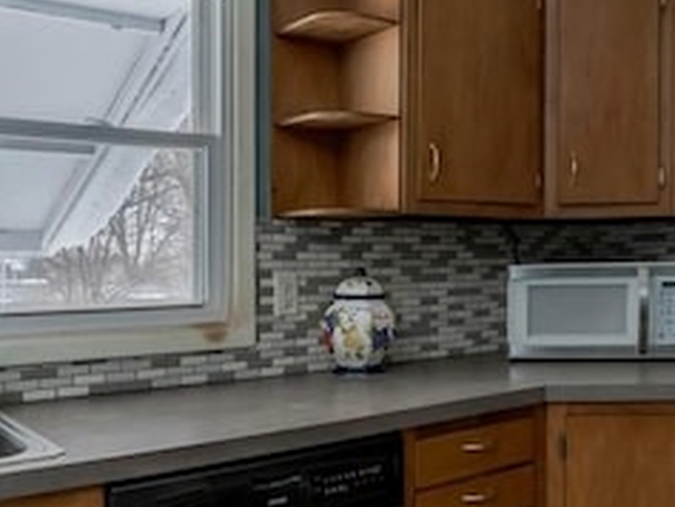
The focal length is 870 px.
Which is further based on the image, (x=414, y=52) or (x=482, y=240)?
(x=482, y=240)

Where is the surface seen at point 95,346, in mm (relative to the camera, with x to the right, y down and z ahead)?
(-597, 237, 2287)

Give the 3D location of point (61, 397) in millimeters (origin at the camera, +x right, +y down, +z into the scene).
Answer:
(-668, 358, 2244)

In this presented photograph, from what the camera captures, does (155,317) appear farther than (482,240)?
No

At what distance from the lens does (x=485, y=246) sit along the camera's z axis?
10.1 ft

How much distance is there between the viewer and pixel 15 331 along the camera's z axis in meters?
2.23

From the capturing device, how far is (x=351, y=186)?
8.73ft

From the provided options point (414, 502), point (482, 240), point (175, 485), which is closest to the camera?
point (175, 485)

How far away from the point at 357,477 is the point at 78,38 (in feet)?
4.54

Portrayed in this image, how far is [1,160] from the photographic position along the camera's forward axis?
2285 mm

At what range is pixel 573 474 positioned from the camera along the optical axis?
2.22m

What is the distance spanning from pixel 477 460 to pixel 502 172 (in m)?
0.94

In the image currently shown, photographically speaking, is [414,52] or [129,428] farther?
[414,52]

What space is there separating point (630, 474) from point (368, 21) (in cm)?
143

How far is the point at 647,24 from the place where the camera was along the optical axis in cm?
266

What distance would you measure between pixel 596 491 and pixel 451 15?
140 cm

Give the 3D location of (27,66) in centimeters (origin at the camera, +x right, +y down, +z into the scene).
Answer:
(-77, -47, 233)

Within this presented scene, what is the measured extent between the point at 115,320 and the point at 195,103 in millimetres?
654

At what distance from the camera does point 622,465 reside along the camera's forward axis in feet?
7.18

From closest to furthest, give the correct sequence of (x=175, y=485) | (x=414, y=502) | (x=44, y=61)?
(x=175, y=485)
(x=414, y=502)
(x=44, y=61)

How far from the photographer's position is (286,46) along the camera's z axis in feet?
8.65

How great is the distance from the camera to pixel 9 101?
2.29 m

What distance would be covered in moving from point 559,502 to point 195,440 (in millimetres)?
1042
